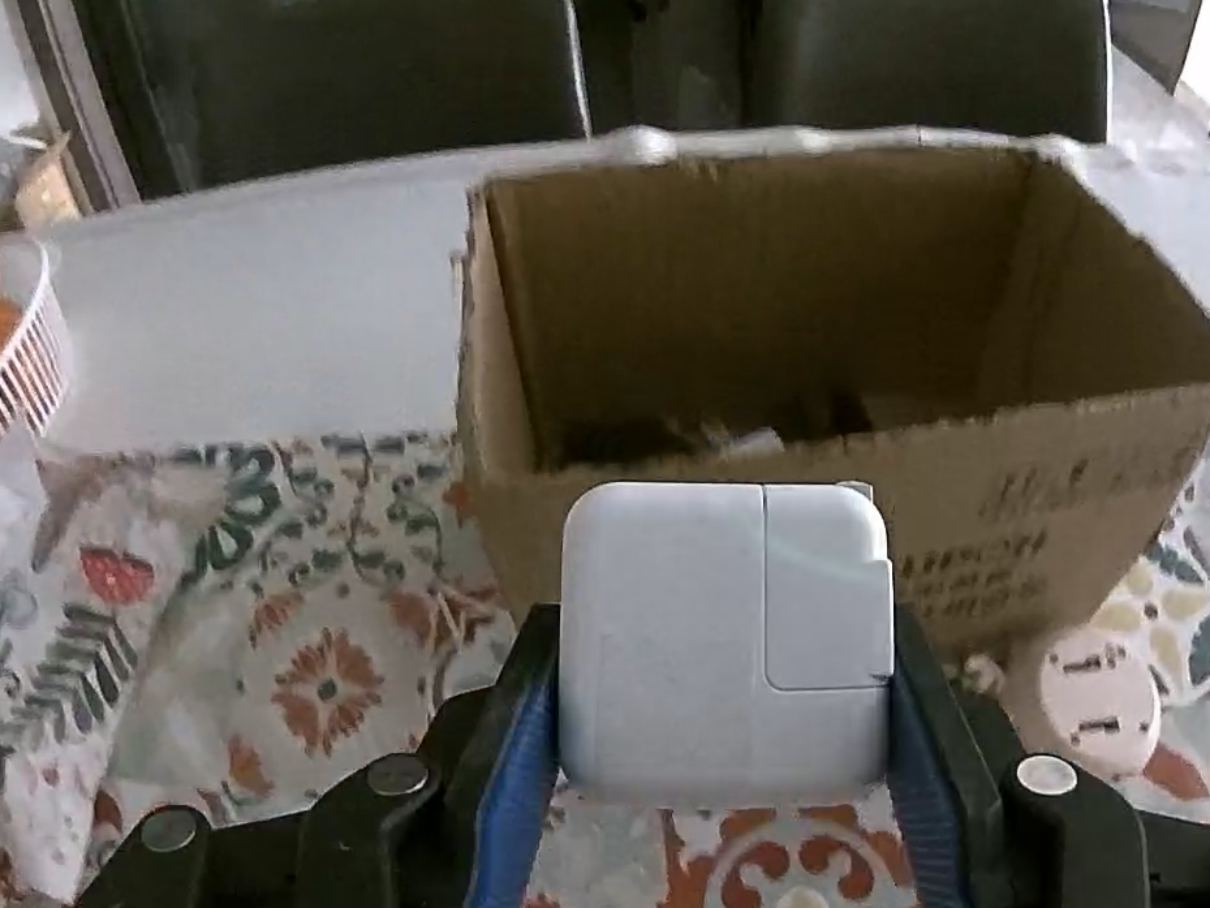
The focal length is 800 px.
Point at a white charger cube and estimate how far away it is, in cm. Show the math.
Position in the image: (724, 618)
Edge pixels: (561, 642), (893, 648)
Size in the image = √((893 - 561)² + (648 - 642)²) = 332 px
Real size ≈ 4.3 cm
Depth = focal length · real size / size in the image = 800 · 4.3 / 332 = 10.4 cm
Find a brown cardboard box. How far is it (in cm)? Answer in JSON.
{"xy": [1042, 382], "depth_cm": 34.4}
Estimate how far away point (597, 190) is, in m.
0.284
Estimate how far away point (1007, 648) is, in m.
0.313
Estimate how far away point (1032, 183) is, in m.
0.314
